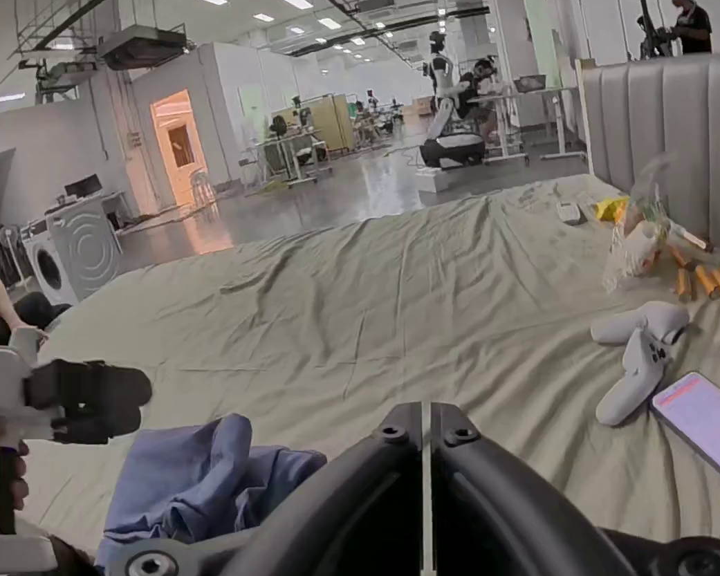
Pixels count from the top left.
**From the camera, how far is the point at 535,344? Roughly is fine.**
504 millimetres

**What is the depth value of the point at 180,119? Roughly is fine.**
7014 millimetres

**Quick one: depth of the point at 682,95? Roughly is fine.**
489 millimetres

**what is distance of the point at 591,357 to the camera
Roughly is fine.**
440 millimetres

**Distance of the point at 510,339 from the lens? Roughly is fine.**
533 millimetres

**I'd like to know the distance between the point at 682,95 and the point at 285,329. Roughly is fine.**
887 millimetres

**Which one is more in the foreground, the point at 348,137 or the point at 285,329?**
the point at 285,329

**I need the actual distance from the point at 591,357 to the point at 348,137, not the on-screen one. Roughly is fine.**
6946 millimetres

